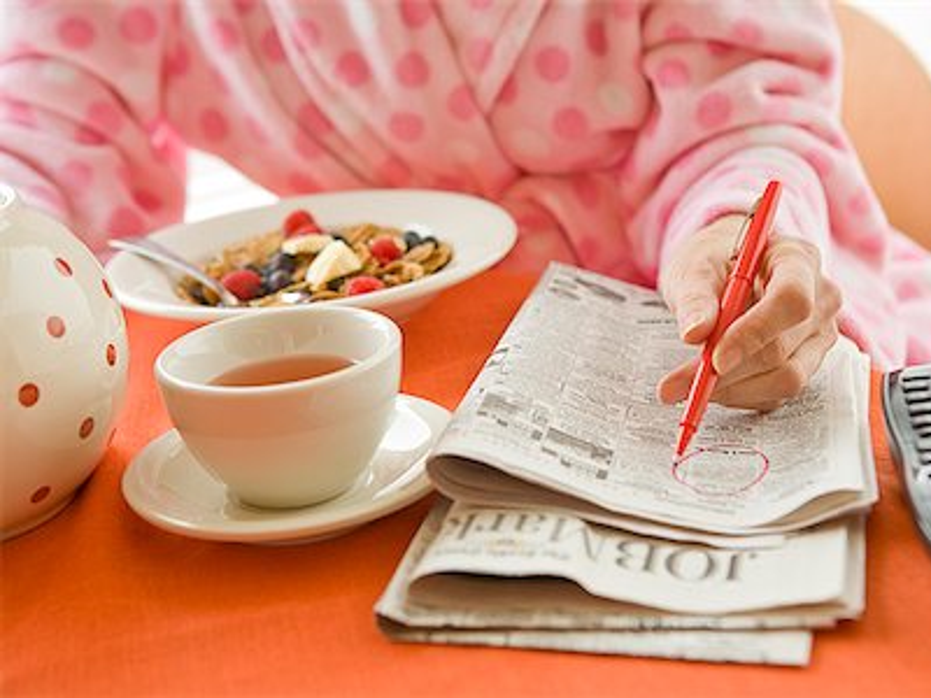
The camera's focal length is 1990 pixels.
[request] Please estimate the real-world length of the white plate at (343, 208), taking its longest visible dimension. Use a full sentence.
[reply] At full length, the white plate at (343, 208) measures close to 25.8cm.
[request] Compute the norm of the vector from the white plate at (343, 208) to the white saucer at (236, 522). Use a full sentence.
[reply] The white plate at (343, 208) and the white saucer at (236, 522) sit about 44.0cm from each other.
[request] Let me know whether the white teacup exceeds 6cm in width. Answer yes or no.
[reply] Yes
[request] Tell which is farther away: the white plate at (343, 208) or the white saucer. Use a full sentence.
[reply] Checking the white plate at (343, 208) against the white saucer, the farther from the camera turns out to be the white plate.
